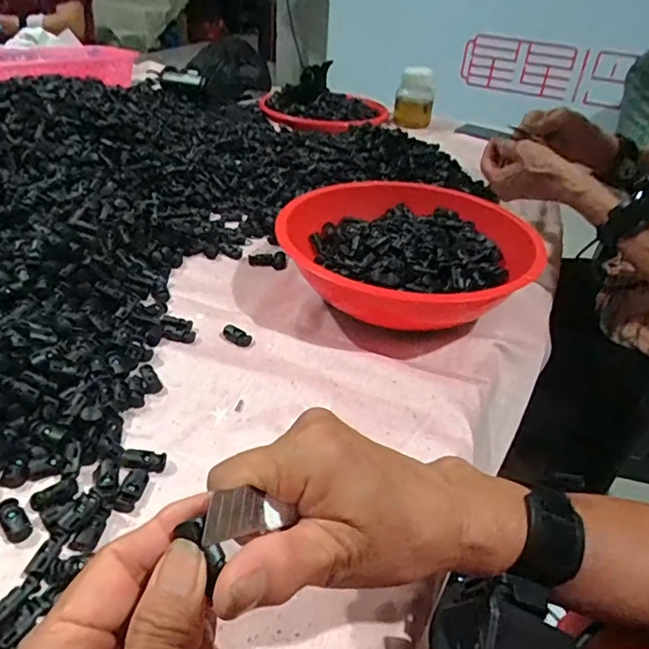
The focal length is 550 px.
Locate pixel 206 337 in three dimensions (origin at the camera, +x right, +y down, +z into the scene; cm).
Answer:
(-10.5, 1.1, 48.9)

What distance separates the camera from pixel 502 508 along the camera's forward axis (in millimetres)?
262

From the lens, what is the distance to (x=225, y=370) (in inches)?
17.57

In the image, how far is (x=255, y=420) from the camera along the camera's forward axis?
41.5 centimetres

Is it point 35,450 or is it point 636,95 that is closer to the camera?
point 35,450

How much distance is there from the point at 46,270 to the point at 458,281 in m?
0.37

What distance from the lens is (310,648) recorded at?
28.6 centimetres

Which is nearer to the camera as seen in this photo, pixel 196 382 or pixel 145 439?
pixel 145 439

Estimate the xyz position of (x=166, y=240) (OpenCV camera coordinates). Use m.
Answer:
(-0.168, -0.089, 0.582)

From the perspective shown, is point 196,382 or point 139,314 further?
point 139,314

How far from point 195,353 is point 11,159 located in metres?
0.35

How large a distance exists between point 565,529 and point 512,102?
2163 mm

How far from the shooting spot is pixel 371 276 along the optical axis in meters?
0.51

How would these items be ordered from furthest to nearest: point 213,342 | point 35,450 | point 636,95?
point 636,95
point 213,342
point 35,450

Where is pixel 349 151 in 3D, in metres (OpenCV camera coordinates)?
(0.033, -0.235, 0.746)

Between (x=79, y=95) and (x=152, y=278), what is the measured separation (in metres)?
0.33

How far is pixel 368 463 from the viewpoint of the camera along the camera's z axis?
0.24 metres

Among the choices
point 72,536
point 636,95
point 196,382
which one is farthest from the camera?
point 636,95

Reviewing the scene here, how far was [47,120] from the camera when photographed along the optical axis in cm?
64.1

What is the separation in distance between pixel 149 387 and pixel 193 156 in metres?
0.43

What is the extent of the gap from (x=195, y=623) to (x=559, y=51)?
6.277 ft

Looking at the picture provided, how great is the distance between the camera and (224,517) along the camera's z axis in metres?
0.20

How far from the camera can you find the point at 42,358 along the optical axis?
41.2 centimetres
